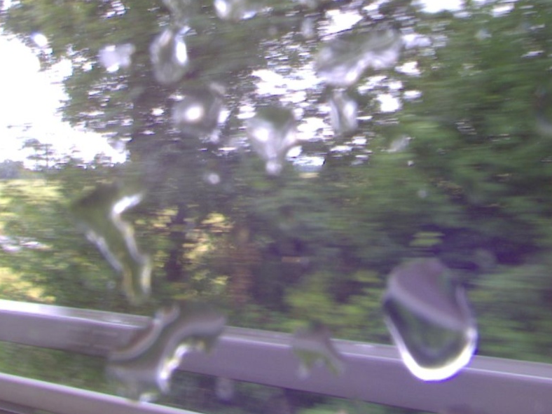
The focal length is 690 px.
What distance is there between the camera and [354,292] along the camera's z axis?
16.7ft

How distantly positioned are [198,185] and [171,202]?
466mm

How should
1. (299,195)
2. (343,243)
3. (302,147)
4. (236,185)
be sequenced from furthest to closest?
(302,147) > (236,185) > (343,243) > (299,195)

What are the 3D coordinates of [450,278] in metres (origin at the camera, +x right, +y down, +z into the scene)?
(1.22, 0.48, 4.80)

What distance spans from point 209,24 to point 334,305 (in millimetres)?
2225

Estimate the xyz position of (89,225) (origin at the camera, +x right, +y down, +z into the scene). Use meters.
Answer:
(-1.40, 0.13, 5.18)

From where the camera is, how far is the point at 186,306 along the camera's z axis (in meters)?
6.27

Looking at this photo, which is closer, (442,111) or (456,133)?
(442,111)

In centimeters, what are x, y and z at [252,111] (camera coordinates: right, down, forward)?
(-17, -69, 511)

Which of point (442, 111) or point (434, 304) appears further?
point (442, 111)

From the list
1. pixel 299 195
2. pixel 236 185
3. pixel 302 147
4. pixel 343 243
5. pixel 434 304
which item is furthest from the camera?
pixel 302 147

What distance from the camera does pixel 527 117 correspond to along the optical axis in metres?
4.86

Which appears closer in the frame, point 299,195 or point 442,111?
point 299,195

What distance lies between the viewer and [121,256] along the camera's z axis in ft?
17.8

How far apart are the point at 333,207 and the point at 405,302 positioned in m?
1.05

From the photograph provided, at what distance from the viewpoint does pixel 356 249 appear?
4717 millimetres

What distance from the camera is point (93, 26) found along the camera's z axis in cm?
588

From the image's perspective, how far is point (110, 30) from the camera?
6571 millimetres

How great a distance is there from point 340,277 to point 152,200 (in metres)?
1.62

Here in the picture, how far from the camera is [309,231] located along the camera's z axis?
4772mm

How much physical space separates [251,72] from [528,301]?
2.40 metres

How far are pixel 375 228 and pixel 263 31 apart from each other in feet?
5.78

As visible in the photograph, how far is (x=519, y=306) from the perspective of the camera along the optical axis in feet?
13.1
